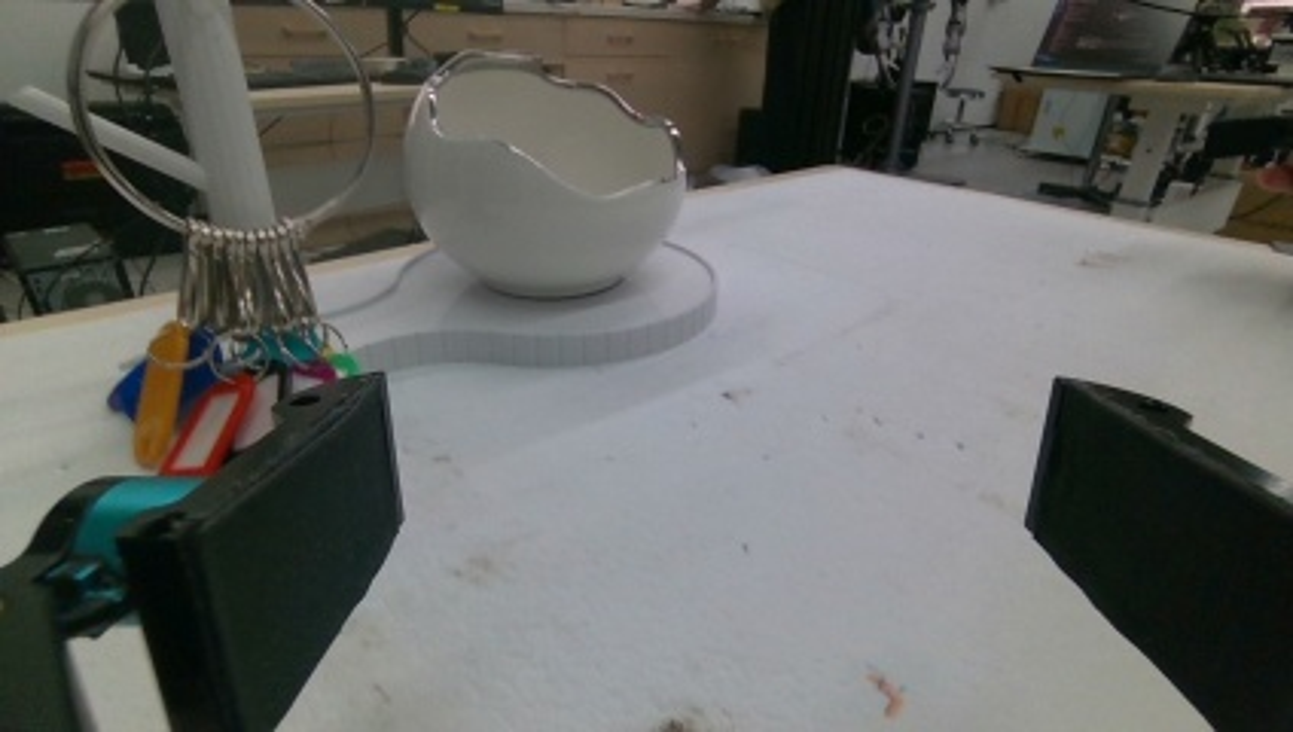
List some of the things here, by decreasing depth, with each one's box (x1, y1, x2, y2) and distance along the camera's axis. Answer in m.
1. cardboard box: [997, 85, 1043, 134], 4.365 m
2. wooden drawer cabinet: [564, 18, 765, 174], 3.138 m
3. black curtain: [756, 0, 872, 174], 2.694 m
4. white round stand: [335, 244, 717, 372], 0.302 m
5. white ceramic bowl: [406, 52, 686, 299], 0.268 m
6. colorful key tag: [244, 332, 317, 363], 0.232 m
7. colorful key tag: [232, 363, 290, 454], 0.230 m
8. colorful key tag: [134, 320, 189, 467], 0.212 m
9. colorful key tag: [162, 372, 256, 476], 0.210 m

